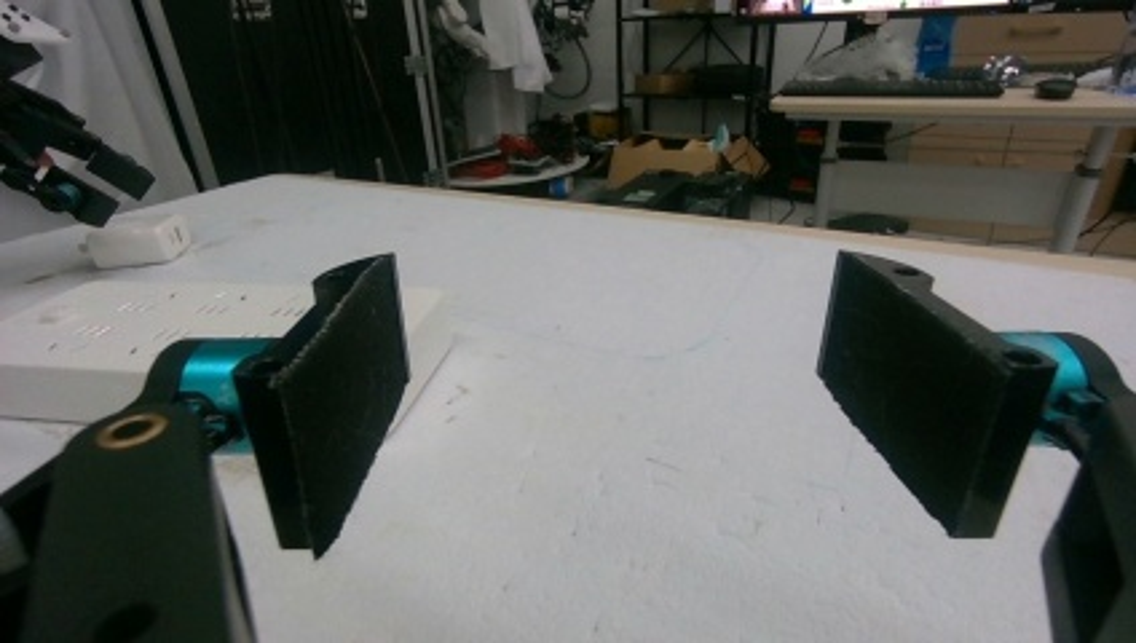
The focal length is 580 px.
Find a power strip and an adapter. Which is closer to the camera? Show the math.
Power strip: pixel (135, 336), depth ≈ 26.4 cm
Adapter: pixel (137, 242), depth ≈ 42.2 cm
Compare the depths: 26.4 < 42.2
Answer: power strip
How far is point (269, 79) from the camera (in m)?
1.829
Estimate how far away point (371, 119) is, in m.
2.243
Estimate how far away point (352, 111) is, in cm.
215.4
